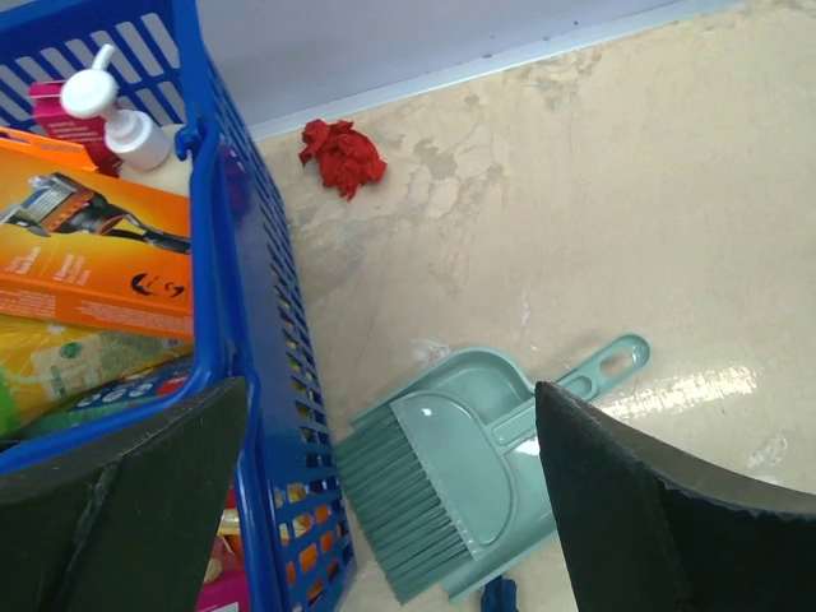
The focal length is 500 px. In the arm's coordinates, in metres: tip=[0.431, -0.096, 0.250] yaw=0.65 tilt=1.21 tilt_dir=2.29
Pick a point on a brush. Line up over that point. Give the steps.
Brush: at (408, 510)
Where the gripper would land: (454, 452)
Error right in the image ≈ -0.033 m
Error up in the image ≈ -0.039 m
Image right, in the arm's axes = (cos(yaw), sin(yaw)) = (cos(0.65), sin(0.65)) = (0.796, 0.605)
Image up, in the arm's axes = (-sin(yaw), cos(yaw)) = (-0.605, 0.796)
Move = error right × image right + error up × image up = -0.033 × (0.796, 0.605) + (-0.039) × (-0.605, 0.796) = (-0.003, -0.051) m
Goal = tip + move = (0.431, -0.096) + (-0.003, -0.051) = (0.428, -0.147) m
Distance to move = √((-0.003)² + (-0.051)²) = 0.051 m
Lined up before the move (within 0.02 m)? 0.051 ≥ 0.02, so no
